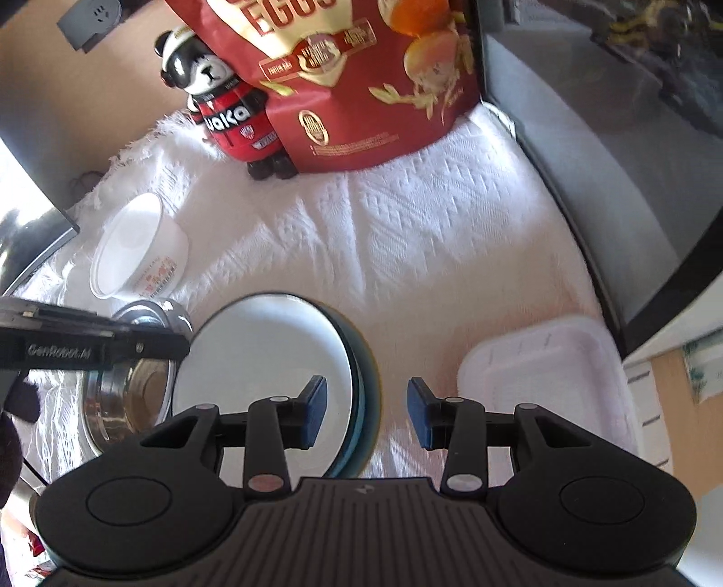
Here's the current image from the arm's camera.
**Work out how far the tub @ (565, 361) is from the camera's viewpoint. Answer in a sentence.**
The estimated depth of the tub @ (565, 361) from the camera is 21.5 cm.

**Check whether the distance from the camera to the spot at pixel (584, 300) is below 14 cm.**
no

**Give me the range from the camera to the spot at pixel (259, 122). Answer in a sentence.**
The scene depth at the spot at pixel (259, 122) is 31.6 cm.

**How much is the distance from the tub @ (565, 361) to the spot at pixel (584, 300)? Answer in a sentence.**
In the real scene, the tub @ (565, 361) and the spot at pixel (584, 300) are separated by 4.7 cm, point to point.

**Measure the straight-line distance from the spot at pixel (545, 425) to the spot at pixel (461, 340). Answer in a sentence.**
The distance of the spot at pixel (545, 425) from the spot at pixel (461, 340) is about 18.3 cm.

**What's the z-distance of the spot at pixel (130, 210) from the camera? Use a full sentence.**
The distance between the camera and the spot at pixel (130, 210) comes out to 36.4 cm.

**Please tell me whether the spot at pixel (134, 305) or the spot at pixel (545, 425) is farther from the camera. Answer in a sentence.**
When the spot at pixel (134, 305) and the spot at pixel (545, 425) are compared by camera distance, the farther is the spot at pixel (134, 305).

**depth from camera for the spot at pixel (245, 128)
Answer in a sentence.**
The range from the camera to the spot at pixel (245, 128) is 31.6 cm.

